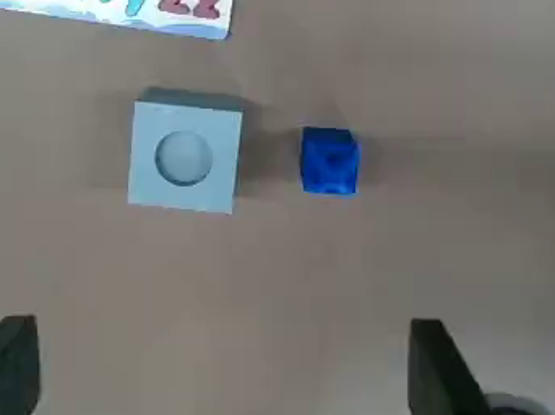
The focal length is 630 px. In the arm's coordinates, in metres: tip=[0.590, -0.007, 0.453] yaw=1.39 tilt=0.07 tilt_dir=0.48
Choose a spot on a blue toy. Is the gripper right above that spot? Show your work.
Blue toy: pixel (328, 164)
Going straight down, the gripper lands at: (239, 90)
Offset right in the picture ≈ 0.076 m
Offset up in the picture ≈ -0.055 m
Picture right, in the arm's axes = (cos(yaw), sin(yaw)) = (cos(1.39), sin(1.39)) = (0.180, 0.984)
Picture up, in the arm's axes = (-sin(yaw), cos(yaw)) = (-0.984, 0.180)
Move = offset right · picture right + offset up · picture up = 0.076 · (0.180, 0.984) + (-0.055) · (-0.984, 0.180) = (0.068, 0.065) m
Goal = tip + move = (0.590, -0.007) + (0.068, 0.065) = (0.658, 0.058) m
Length of the move = √(0.068² + 0.065²) = 0.094 m
Lined up (within 0.02 m)? 0.094 ≥ 0.02, so no
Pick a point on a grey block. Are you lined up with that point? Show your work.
Grey block: pixel (185, 156)
Going straight down, the gripper lands at: (239, 90)
Offset right in the picture ≈ -0.046 m
Offset up in the picture ≈ -0.048 m
Picture right, in the arm's axes = (cos(yaw), sin(yaw)) = (cos(1.39), sin(1.39)) = (0.180, 0.984)
Picture up, in the arm's axes = (-sin(yaw), cos(yaw)) = (-0.984, 0.180)
Move = offset right · picture right + offset up · picture up = -0.046 · (0.180, 0.984) + (-0.048) · (-0.984, 0.180) = (0.039, -0.054) m
Goal = tip + move = (0.590, -0.007) + (0.039, -0.054) = (0.629, -0.061) m
Length of the move = √(0.039² + (-0.054)²) = 0.067 m
Lined up (within 0.02 m)? 0.067 ≥ 0.02, so no
